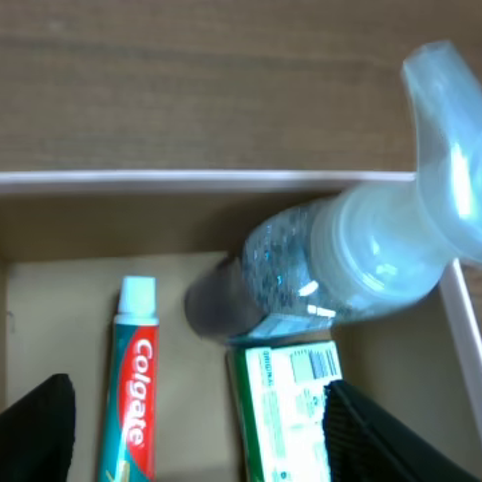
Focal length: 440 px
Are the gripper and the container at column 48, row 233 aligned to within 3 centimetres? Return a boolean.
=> false
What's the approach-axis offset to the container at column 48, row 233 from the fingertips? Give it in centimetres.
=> 10.3 centimetres
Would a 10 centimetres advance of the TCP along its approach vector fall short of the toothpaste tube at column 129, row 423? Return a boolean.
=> false
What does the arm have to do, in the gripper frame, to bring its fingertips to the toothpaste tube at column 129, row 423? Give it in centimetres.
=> left: 3.3 centimetres, then down: 8.7 centimetres, then forward: 6.9 centimetres
